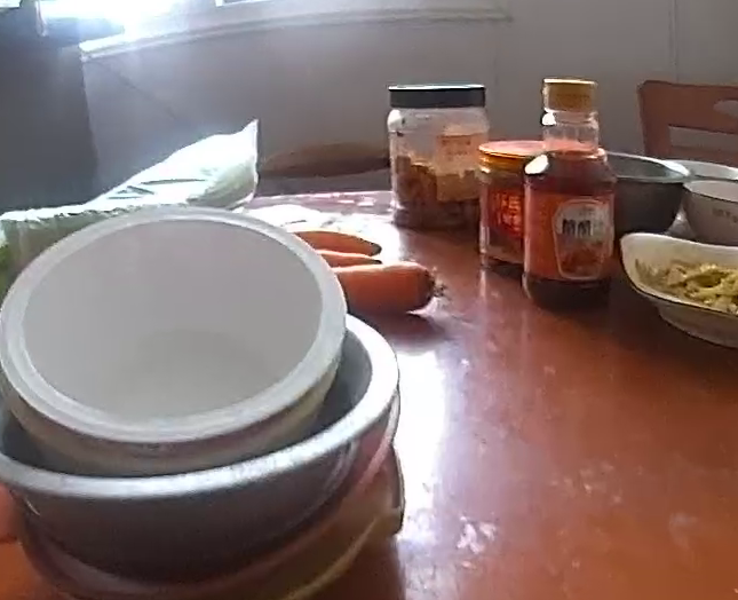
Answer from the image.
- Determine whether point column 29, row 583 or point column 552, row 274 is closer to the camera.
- Point column 29, row 583
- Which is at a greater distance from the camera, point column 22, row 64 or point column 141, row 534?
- Point column 22, row 64
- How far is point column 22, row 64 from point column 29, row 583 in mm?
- 1221 mm
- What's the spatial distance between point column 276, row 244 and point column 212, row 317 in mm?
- 35 mm
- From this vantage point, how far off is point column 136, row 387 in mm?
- 228 mm
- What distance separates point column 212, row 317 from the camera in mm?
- 249 mm
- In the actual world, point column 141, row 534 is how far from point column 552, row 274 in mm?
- 351 mm
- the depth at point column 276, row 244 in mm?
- 244 mm
